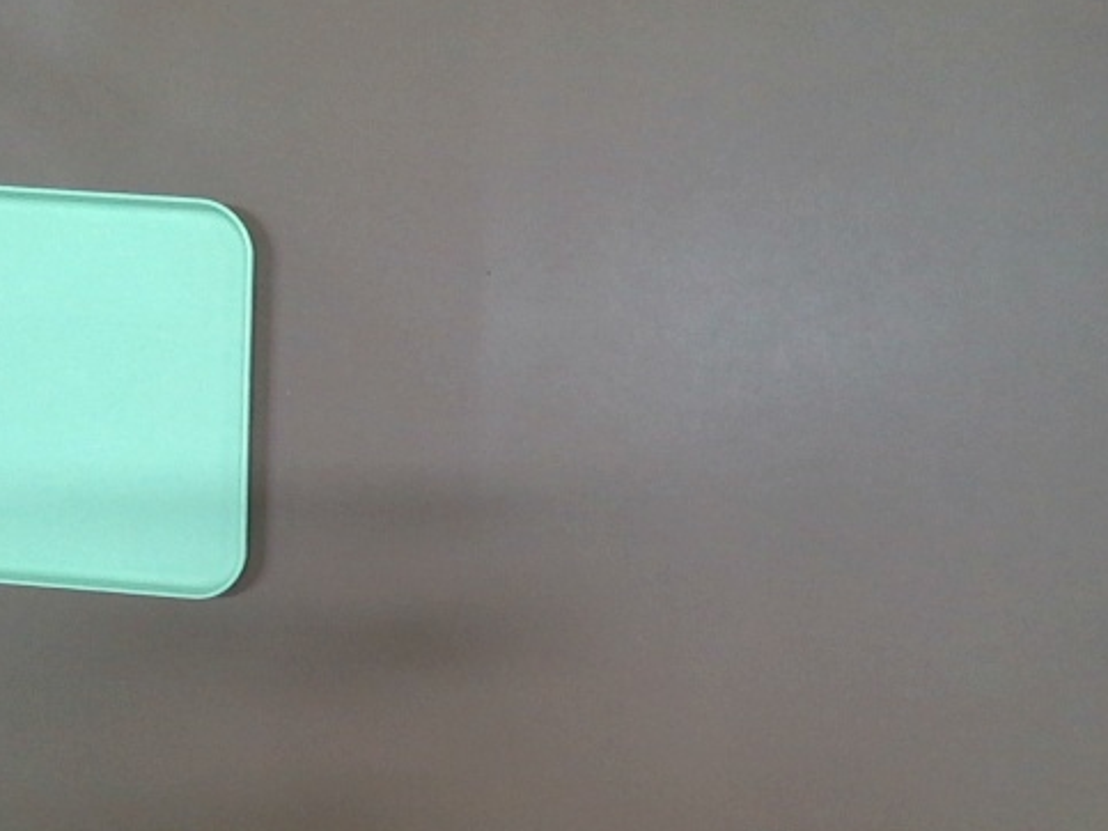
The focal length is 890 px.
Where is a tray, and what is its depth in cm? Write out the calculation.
Pixel: (28, 356)
Endpoints: (12, 581), (38, 189)
Apparent size = √((38 - 12)² + (581 - 189)²) = 393 px
Real size ≈ 26.7 cm
Distance = focal length · real size / apparent size = 890 · 26.7 / 393 = 60.5 cm
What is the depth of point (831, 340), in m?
0.578
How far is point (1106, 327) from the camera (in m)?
0.570
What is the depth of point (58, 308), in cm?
59.1
